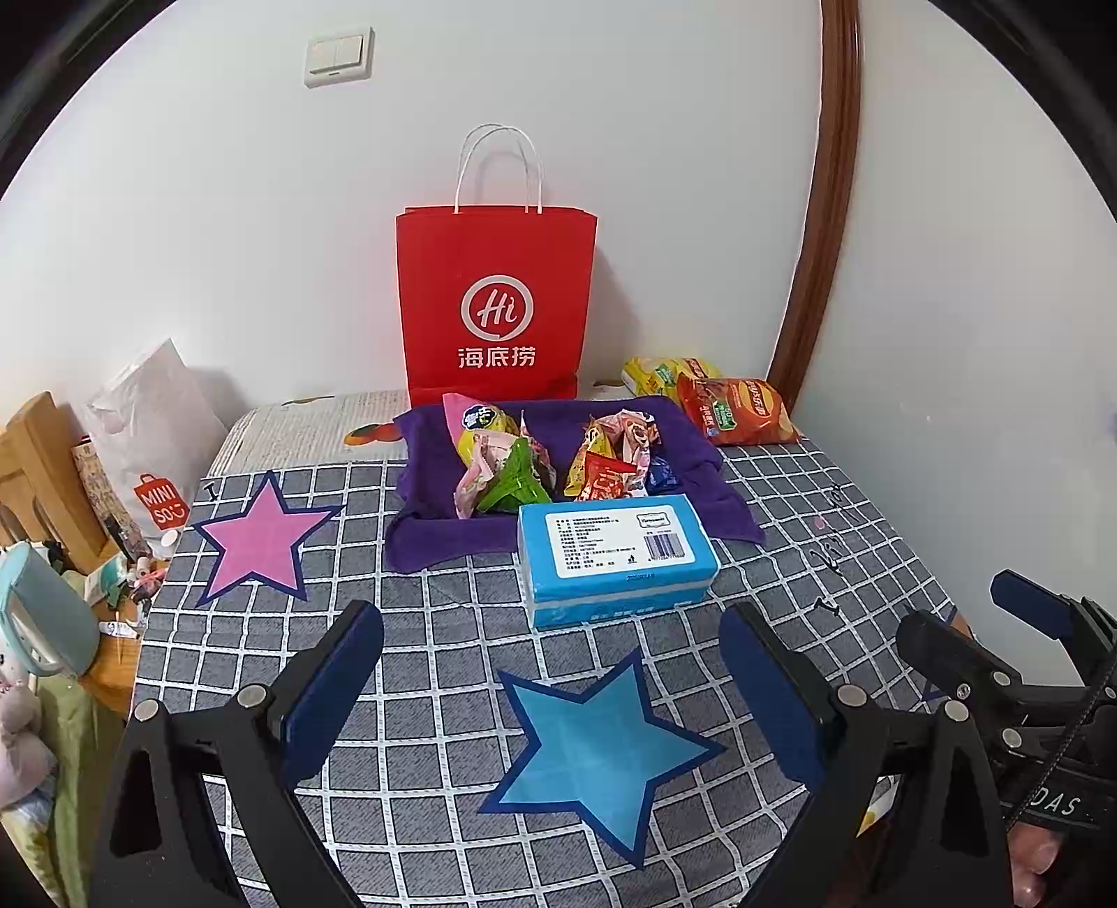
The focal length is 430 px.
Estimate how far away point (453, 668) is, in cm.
29.8
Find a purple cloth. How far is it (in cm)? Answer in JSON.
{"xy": [424, 534], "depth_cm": 36.3}
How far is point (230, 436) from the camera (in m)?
0.492
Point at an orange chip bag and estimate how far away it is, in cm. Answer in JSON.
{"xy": [734, 411], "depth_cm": 55.1}
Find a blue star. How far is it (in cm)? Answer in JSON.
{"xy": [599, 751], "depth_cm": 25.5}
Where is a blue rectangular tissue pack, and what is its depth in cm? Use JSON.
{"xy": [626, 556], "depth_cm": 32.8}
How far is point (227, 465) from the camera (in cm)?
44.6
